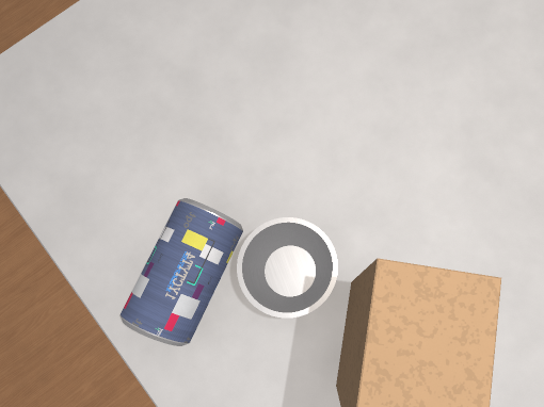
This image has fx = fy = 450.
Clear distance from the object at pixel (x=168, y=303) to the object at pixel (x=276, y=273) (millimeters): 10
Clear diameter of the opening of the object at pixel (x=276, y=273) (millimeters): 81
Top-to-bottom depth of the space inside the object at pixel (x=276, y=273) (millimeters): 41
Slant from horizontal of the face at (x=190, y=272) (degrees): 26
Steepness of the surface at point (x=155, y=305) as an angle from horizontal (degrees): 1
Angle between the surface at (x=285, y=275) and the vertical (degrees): 90
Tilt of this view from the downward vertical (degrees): 15
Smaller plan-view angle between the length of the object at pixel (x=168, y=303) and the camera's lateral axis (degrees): 65
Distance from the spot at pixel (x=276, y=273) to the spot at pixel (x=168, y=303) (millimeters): 107
